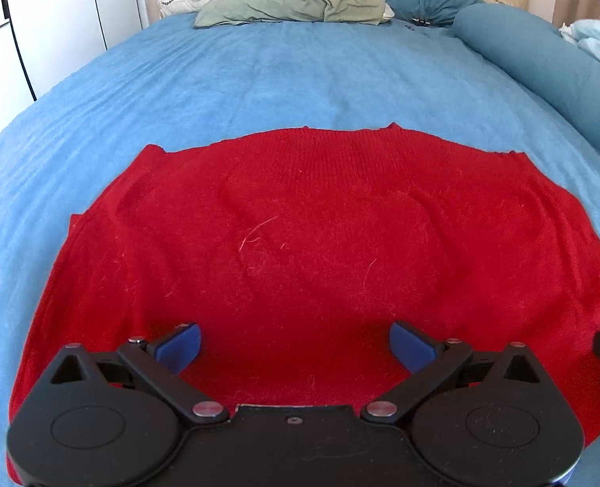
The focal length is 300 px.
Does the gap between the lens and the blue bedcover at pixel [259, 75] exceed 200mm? yes
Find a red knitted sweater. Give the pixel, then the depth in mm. [298, 236], 156mm
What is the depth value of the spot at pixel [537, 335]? ~124mm
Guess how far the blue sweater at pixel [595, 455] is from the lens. I can't see the blue sweater here.
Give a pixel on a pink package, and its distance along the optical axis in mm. No pink package in view, so I can't say.
